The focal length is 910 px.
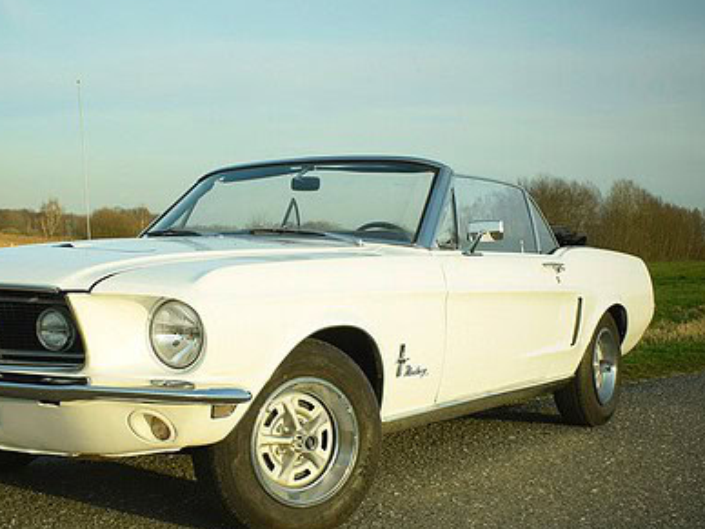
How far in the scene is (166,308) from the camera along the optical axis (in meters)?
3.12

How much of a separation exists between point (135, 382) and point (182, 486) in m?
1.34

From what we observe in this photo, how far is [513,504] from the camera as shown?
4.11 m

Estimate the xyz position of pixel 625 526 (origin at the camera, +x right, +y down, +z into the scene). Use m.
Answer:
(1.10, 1.07, 3.83)

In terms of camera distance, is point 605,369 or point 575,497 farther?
point 605,369

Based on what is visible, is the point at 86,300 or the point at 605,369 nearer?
the point at 86,300

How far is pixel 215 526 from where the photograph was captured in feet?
11.8

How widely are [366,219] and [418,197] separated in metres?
0.30

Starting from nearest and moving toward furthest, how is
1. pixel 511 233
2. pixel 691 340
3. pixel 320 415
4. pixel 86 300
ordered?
pixel 86 300 → pixel 320 415 → pixel 511 233 → pixel 691 340

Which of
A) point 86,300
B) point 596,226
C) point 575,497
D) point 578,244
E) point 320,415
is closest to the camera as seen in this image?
point 86,300

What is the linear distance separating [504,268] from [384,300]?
50.2 inches

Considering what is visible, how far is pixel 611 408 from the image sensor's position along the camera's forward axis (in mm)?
6342

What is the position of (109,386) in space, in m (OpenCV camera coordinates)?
(-0.82, 0.41, 3.02)

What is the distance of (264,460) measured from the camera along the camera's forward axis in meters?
3.48

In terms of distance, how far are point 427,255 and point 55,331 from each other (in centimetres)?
186

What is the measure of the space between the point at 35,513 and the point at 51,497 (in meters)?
0.26

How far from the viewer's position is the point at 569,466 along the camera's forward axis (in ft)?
16.1

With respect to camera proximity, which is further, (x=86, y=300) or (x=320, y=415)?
(x=320, y=415)

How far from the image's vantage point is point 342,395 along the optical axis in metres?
3.62

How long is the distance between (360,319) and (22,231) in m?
36.9

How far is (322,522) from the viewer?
3494 millimetres

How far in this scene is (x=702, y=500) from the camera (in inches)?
168

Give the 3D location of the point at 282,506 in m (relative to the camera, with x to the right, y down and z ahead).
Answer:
(-0.26, 0.91, 3.40)
